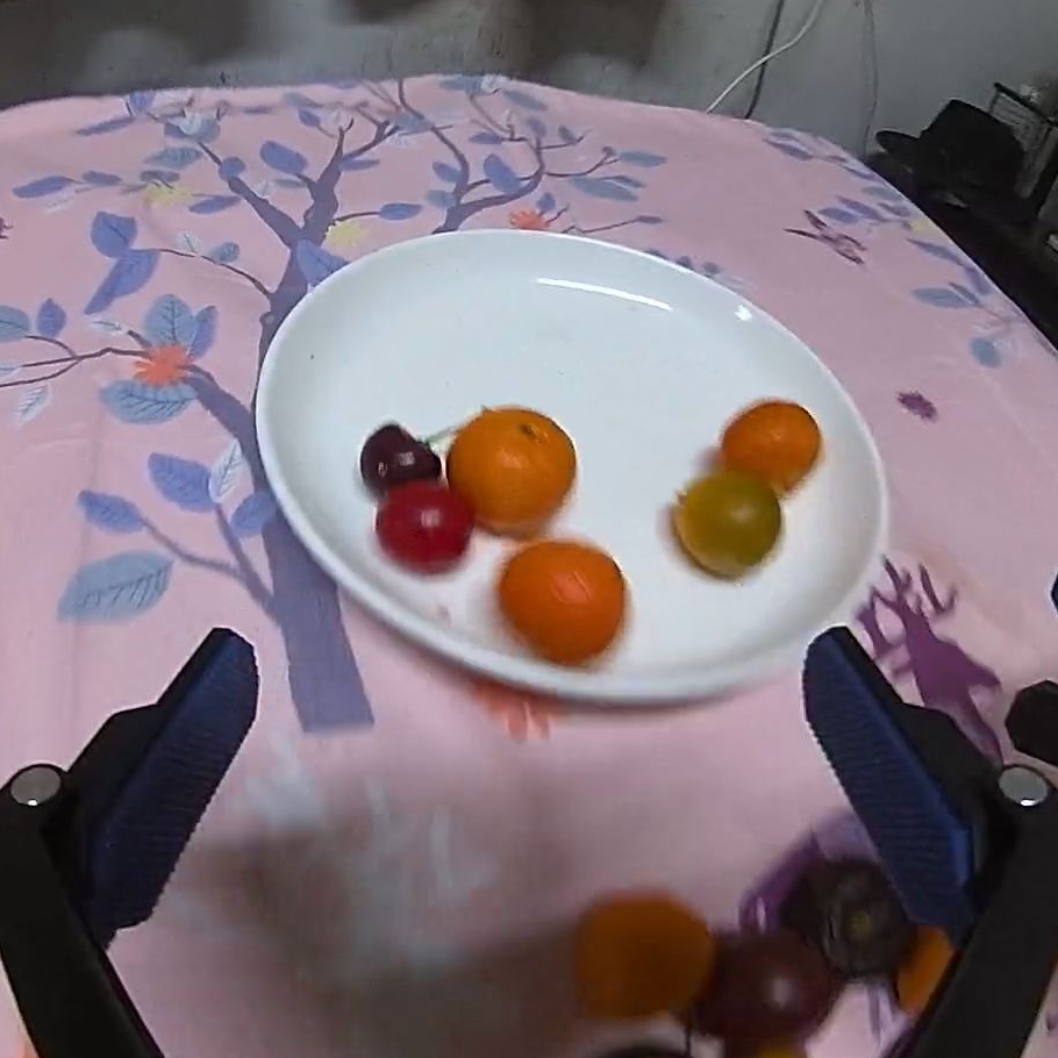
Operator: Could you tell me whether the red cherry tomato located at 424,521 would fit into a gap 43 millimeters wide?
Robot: Yes.
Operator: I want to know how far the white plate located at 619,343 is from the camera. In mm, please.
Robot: 347 millimeters.
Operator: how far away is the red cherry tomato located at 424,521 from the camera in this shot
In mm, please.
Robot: 219 millimeters.
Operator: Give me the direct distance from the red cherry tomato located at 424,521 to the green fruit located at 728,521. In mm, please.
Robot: 103 millimeters.
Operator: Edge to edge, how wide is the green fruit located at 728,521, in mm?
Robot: 38 millimeters.
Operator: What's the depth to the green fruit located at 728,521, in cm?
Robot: 23.9 centimeters.
